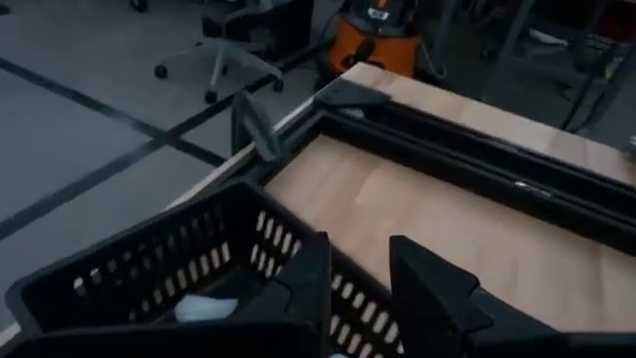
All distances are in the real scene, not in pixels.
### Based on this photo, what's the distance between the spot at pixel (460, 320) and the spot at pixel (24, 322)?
Best guess: 15.0 centimeters.

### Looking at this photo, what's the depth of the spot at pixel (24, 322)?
Around 14.0 centimeters.

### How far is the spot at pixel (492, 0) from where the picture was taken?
310.9 centimeters, roughly.

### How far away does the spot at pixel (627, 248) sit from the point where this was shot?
That's 28.0 centimeters.

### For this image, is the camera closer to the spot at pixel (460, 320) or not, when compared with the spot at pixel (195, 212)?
Yes

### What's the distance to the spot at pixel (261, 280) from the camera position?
About 22.4 centimeters.

